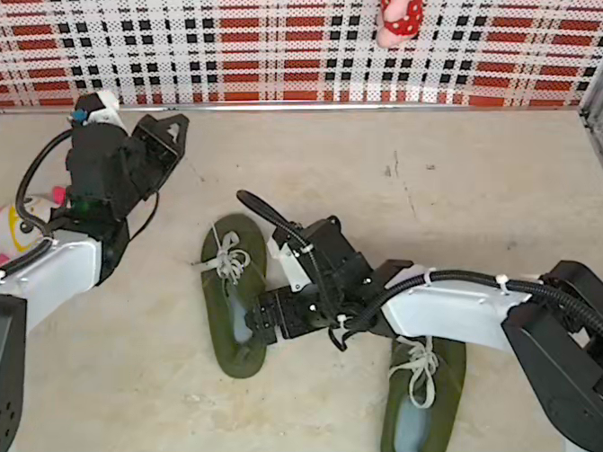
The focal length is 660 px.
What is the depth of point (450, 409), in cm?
84.6
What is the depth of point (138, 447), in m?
0.849
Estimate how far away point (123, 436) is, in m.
0.872
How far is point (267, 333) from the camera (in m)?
0.856
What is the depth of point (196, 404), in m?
0.889
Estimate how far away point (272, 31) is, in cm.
117.3
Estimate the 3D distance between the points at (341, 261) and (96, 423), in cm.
40.8
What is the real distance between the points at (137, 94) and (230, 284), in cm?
50.2
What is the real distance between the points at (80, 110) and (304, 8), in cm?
46.6
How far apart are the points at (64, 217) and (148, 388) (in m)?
0.300
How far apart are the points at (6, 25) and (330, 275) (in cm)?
74.3
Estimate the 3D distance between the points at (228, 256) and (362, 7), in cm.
49.3
